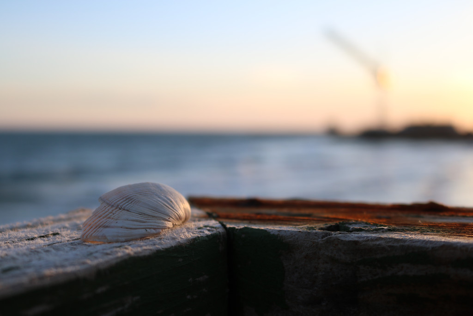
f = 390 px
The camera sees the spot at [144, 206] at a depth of 18 cm.
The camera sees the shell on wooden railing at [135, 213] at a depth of 18 cm.
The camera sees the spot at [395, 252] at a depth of 16 cm.
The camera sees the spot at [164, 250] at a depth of 16 cm.
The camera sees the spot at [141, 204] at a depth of 18 cm.
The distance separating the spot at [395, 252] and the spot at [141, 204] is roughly 11 cm.
